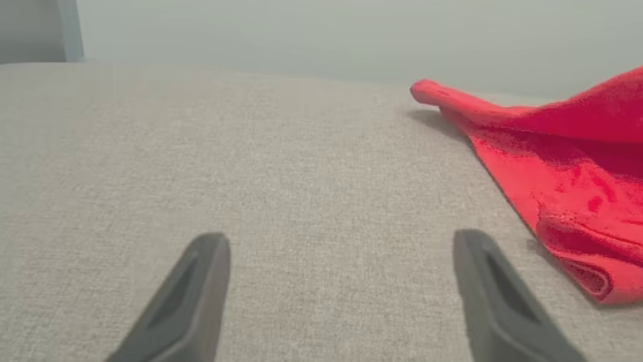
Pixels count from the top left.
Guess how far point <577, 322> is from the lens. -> 0.249 metres
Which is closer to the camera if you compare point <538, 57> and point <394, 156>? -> point <394, 156>
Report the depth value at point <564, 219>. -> 0.277 metres
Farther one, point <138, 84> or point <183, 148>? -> point <138, 84>
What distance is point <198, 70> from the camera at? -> 0.479 metres
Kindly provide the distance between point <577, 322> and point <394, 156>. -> 0.151 metres
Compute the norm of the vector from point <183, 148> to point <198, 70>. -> 0.141 metres
